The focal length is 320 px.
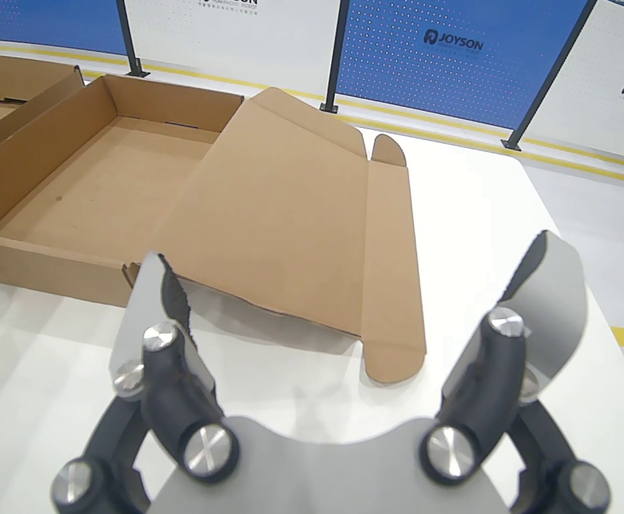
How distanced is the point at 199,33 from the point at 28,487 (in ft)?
8.73

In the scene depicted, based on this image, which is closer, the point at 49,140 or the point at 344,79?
the point at 49,140

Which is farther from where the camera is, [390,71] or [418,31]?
[390,71]

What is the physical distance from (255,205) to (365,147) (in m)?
0.26

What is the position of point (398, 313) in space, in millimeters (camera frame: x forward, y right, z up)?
(323, 88, -57)

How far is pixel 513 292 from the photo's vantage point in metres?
0.08

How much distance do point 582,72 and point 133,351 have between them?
2.86m

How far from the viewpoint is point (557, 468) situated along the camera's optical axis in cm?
6.5

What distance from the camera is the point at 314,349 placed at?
11.70 inches

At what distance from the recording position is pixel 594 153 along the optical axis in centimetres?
235.8

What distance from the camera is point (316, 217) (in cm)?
35.6

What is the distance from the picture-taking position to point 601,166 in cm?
225.3

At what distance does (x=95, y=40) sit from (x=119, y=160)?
107.02 inches

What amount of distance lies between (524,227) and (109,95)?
0.65 meters

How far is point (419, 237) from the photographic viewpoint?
1.324ft

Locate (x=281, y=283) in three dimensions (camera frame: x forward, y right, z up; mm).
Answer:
(284, -25, -23)

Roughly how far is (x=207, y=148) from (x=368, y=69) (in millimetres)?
2134

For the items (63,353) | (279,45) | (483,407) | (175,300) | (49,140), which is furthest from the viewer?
(279,45)

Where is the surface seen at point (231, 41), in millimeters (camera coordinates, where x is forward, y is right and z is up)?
(2164, -571, 1517)

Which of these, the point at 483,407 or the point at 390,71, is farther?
the point at 390,71

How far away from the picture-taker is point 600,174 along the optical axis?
7.111ft

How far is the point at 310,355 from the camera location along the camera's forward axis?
0.961 ft

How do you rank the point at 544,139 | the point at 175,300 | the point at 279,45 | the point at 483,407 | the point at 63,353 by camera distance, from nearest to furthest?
the point at 483,407, the point at 175,300, the point at 63,353, the point at 279,45, the point at 544,139
